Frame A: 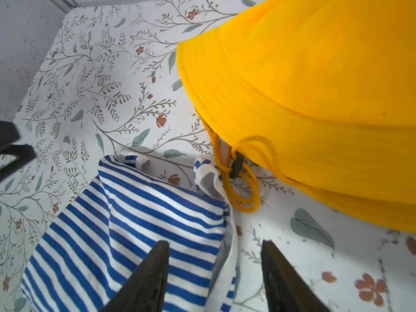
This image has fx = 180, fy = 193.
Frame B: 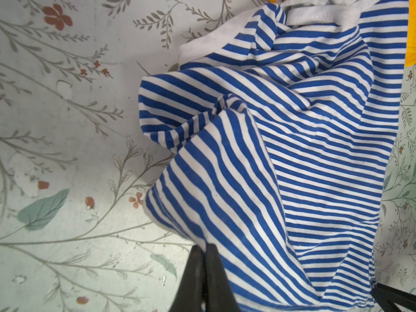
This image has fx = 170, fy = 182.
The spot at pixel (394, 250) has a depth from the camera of 32.5 cm.
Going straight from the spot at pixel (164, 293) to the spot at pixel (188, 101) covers 15.8 cm.
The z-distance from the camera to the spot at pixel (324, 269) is 21.8 cm.
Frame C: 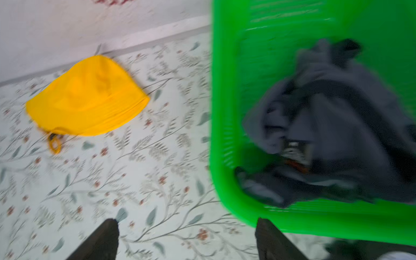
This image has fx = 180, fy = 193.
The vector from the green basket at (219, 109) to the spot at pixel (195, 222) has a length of 17.7 cm.
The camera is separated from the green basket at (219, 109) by 24.7 cm.
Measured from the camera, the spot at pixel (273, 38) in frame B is 15.0 cm away.
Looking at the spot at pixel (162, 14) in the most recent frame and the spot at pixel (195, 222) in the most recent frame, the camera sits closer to the spot at pixel (195, 222) in the most recent frame.
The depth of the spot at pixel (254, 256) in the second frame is 12.3 cm.
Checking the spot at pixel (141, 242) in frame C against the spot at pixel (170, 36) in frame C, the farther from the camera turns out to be the spot at pixel (170, 36) in frame C.
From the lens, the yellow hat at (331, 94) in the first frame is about 12.6 cm away.
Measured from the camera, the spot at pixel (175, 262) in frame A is 13.7 cm away.
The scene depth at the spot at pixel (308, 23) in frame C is 37.1 cm.
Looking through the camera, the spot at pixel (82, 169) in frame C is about 34.8 cm away.
